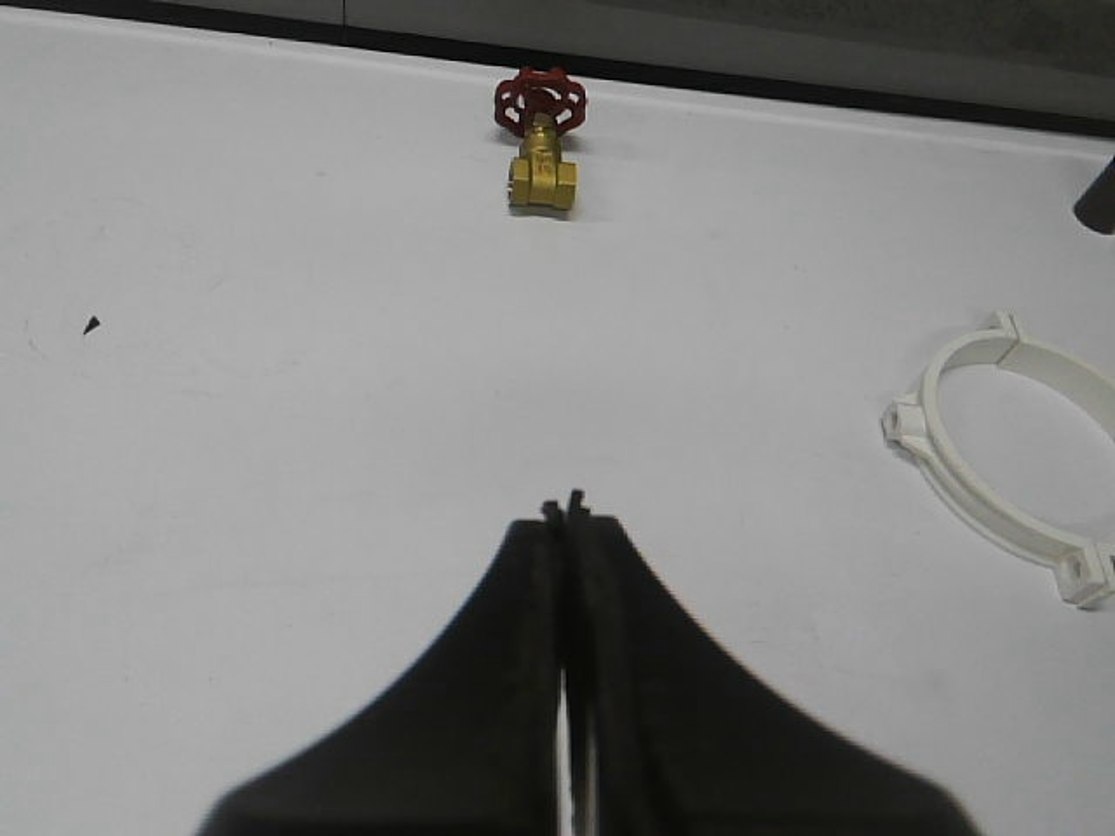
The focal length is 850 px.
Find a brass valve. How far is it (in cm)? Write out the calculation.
Location: (540, 105)
Edges: (530, 204), (543, 71)
Size in the image = sqrt((543 - 530)**2 + (204 - 71)**2) = 134 px
Actual size ~ 7.4 cm
Distance from the camera = focal length * actual size / size in the image = 850 * 7.4 / 134 = 46.9 cm
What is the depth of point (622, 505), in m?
0.362
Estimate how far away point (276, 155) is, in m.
0.458
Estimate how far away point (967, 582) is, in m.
0.366
